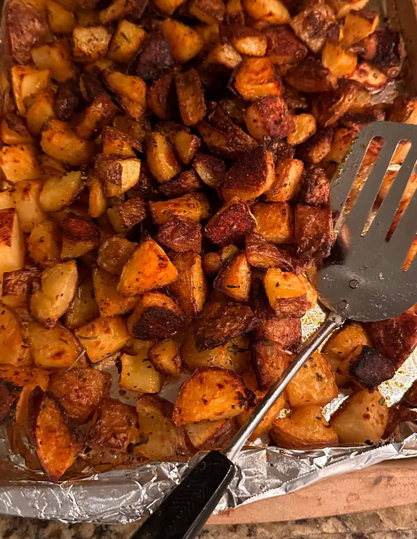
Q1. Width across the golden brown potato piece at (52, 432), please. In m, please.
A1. 0.025 m

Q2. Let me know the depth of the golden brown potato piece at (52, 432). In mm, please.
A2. 394 mm

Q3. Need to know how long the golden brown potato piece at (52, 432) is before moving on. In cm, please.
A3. 5.0 cm

